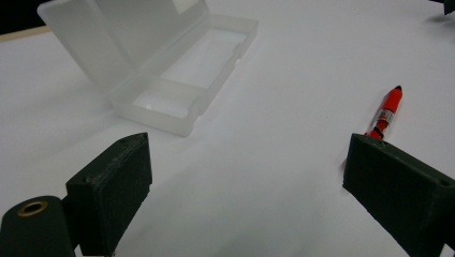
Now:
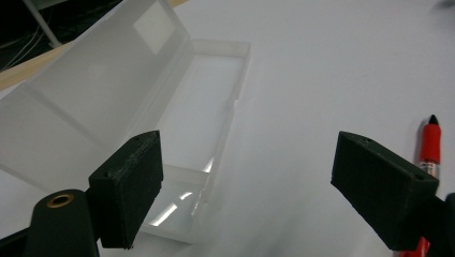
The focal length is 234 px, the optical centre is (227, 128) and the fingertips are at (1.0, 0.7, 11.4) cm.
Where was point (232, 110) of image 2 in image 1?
[233, 66]
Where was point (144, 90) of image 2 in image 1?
[166, 35]
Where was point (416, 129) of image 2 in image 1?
[385, 94]
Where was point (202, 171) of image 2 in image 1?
[200, 87]
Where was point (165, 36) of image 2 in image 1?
[189, 3]
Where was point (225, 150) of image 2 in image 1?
[223, 88]
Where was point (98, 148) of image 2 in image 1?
[127, 65]
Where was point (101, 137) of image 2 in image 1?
[132, 57]
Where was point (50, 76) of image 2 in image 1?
out of view
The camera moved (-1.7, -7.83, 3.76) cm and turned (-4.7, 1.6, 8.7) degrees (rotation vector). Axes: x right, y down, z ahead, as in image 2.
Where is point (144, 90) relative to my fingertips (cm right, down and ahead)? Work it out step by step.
Same point in image 1: (166, 35)
Lens distortion: small
With the camera's turn undone = (166, 35) rotated by (4.7, -1.6, -8.7) degrees = (141, 23)
Parallax in y = 23 - 90 = -67 px
Pixels from centre = 23 - 128 = -105 px
Depth = (focal length · move down - pixels from centre · move ahead) / parallax = (234 · (-7.83) - (-105) · 3.76) / (-67) = (-1832.22 - (-394.8)) / (-67) = -1437.42 / (-67) = 21.5 cm
Right of the camera = (x - centre x) · depth / focal length = (144 - 227) · 21.5 / 234 = -7.6 cm
Down from the camera = (y - centre y) · depth / focal length = (90 - 128) · 21.5 / 234 = -3.5 cm
Offset = (right, down, depth) - fingertips = (-7.6, -3.5, 21.5) - (1.0, 0.7, 11.4) = (-8.6, -4.2, 10.1) cm
Between the fingers? no
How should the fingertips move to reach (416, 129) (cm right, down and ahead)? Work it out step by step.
Same point in image 1: (385, 94)
Lens distortion: small
With the camera's turn undone = (385, 94) rotated by (4.7, -1.6, -8.7) degrees = (370, 52)
Parallax in y = 52 - 129 = -77 px
Pixels from centre = 52 - 128 = -76 px
Depth = (focal length · move down - pixels from centre · move ahead) / parallax = (234 · (-7.83) - (-76) · 3.76) / (-77) = (-1832.22 - (-285.76)) / (-77) = -1546.46 / (-77) = 20.1 cm
Right of the camera ≈ 16.5 cm
Down from the camera ≈ 0.0 cm
Offset = (right, down, depth) - fingertips = (16.5, 0.0, 20.1) - (1.0, 0.7, 11.4) = (15.5, -0.7, 8.7) cm
Between the fingers? no
